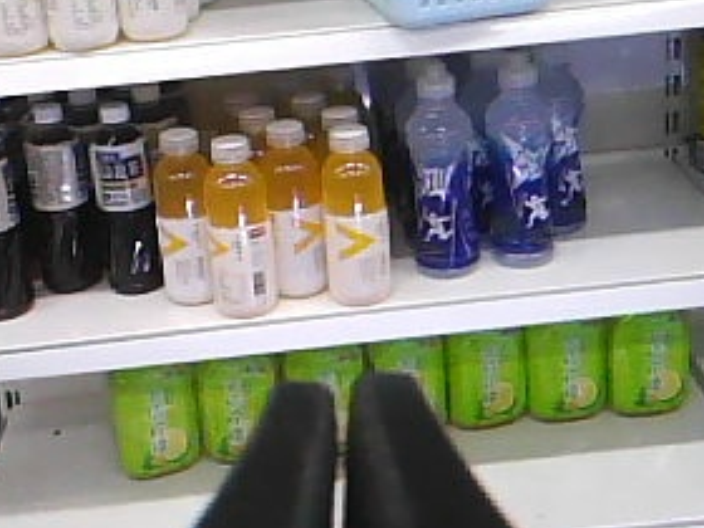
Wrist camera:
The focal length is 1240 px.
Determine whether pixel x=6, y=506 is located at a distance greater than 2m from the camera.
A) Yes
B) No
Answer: B)
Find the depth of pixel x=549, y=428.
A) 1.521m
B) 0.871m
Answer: A)
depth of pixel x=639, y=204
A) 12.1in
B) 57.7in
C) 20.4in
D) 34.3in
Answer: B)
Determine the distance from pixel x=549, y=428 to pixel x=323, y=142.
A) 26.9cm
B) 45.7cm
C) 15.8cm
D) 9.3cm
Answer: B)
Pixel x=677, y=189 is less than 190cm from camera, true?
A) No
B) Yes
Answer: B)
